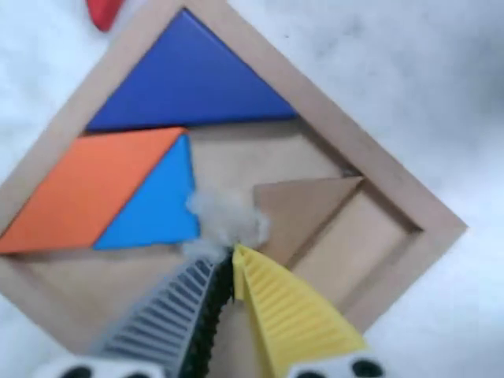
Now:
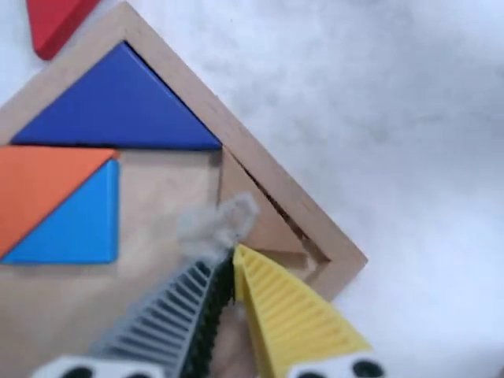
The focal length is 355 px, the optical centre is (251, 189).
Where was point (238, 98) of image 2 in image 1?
[309, 58]
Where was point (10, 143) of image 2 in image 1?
[84, 133]
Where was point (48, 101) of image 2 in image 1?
[114, 84]
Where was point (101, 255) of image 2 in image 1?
[186, 237]
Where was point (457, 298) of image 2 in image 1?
out of view
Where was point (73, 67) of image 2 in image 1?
[135, 44]
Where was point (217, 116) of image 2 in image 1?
[291, 83]
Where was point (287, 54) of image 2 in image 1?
out of view
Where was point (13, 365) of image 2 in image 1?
hidden
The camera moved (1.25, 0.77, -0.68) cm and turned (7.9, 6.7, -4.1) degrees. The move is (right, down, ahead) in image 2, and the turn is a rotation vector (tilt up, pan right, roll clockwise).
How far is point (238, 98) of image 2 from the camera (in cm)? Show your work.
Same point in image 1: (309, 58)
Lens distortion: small
Without the rotation = (309, 58) rotated by (-7.9, -6.7, 4.1) degrees = (273, 115)
Disparity in x = 273 − 238 = 35 px
Pixels from centre = 273 − 251 = 22 px
Depth = (focal length × move right − pixels from centre × move ahead) / disparity = (355 × 1.25 − 22 × (-0.68)) / 35 = (443.75 − (-14.96)) / 35 = 458.71 / 35 = 13.1 cm
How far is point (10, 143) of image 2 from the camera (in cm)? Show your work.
Same point in image 1: (84, 133)
Lens distortion: small
Without the rotation = (84, 133) rotated by (-7.9, -6.7, 4.1) degrees = (36, 167)
Disparity in x = 36 − 10 = 26 px
Pixels from centre = 36 − 251 = -215 px
Depth = (focal length × move right − pixels from centre × move ahead) / disparity = (355 × 1.25 − (-215) × (-0.68)) / 26 = (443.75 − 146.2) / 26 = 297.55 / 26 = 11.4 cm
